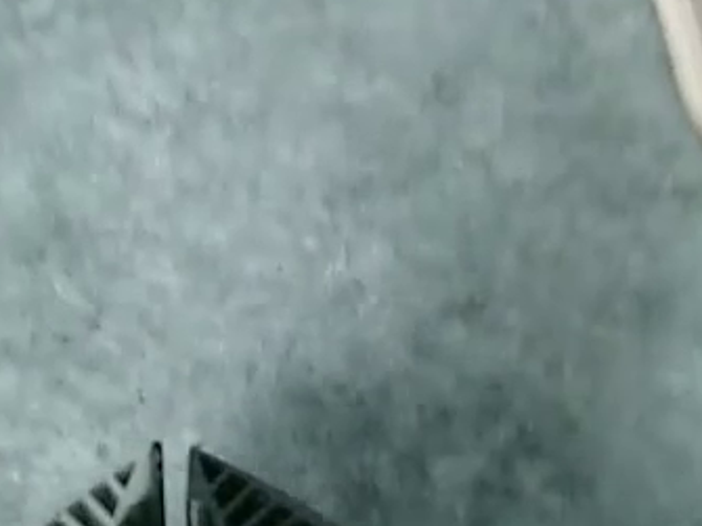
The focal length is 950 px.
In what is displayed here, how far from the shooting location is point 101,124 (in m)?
0.173

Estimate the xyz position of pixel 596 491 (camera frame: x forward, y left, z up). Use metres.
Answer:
(0.170, -0.042, -0.039)

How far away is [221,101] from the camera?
17.6 cm

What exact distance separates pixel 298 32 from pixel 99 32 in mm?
38

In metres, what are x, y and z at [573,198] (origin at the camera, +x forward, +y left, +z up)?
(0.182, -0.040, 0.012)

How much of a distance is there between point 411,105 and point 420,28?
16mm

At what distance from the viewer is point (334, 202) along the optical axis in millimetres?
176

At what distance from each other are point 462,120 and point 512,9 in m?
0.026

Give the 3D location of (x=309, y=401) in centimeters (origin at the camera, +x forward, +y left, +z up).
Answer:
(16.6, 0.7, -2.4)

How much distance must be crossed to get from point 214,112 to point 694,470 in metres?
0.105

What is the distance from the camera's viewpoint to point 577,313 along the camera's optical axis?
0.177m

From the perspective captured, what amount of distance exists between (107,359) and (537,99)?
9.4cm

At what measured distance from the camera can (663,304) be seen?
180 millimetres

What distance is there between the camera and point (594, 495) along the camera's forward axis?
170 mm

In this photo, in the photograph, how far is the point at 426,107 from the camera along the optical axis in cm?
18.4

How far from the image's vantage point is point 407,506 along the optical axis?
0.165 meters

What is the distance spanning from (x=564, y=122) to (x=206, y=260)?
72mm

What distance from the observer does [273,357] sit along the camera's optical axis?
16.6 cm
